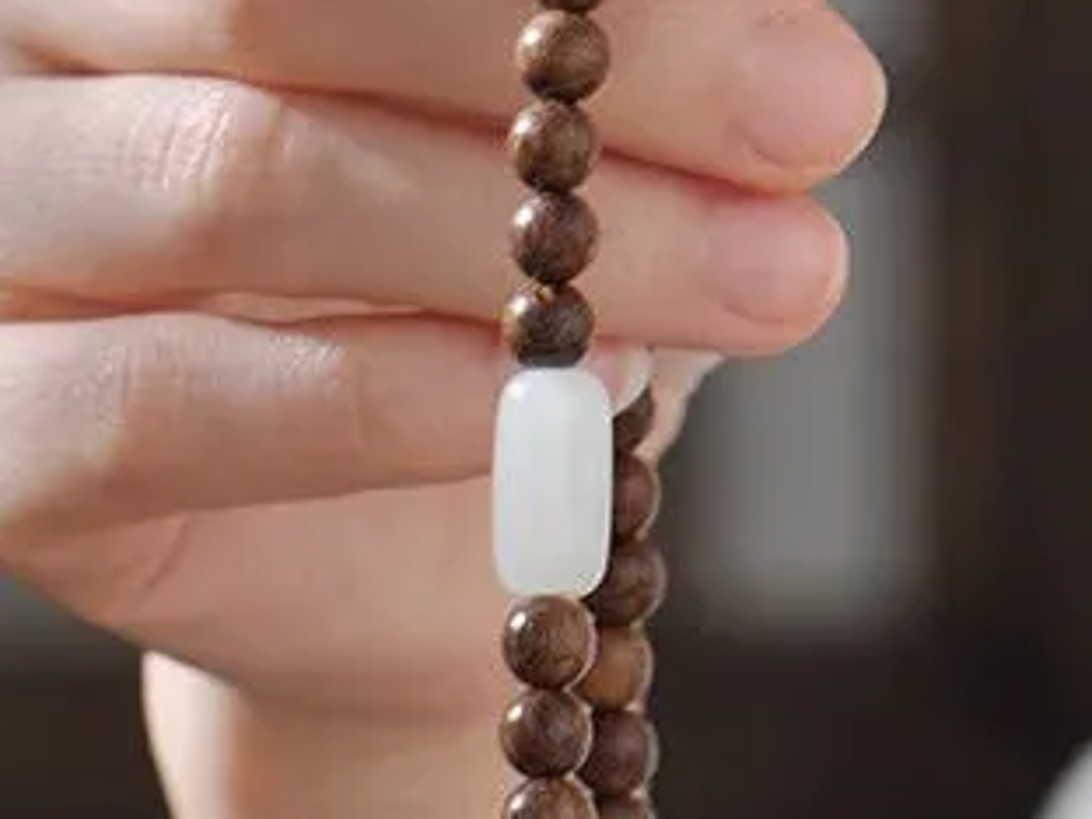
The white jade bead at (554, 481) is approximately 1.0 centimeters in width.
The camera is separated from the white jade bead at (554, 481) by 42.9 centimeters.
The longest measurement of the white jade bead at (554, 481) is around 1.8 centimeters.
